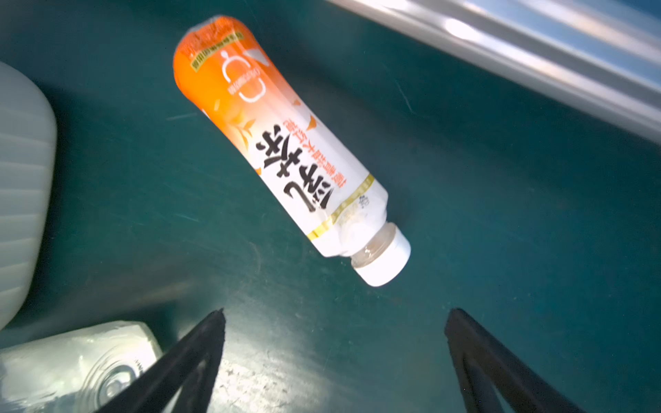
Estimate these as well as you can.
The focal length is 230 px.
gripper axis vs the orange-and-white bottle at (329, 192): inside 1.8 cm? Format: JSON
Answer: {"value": false}
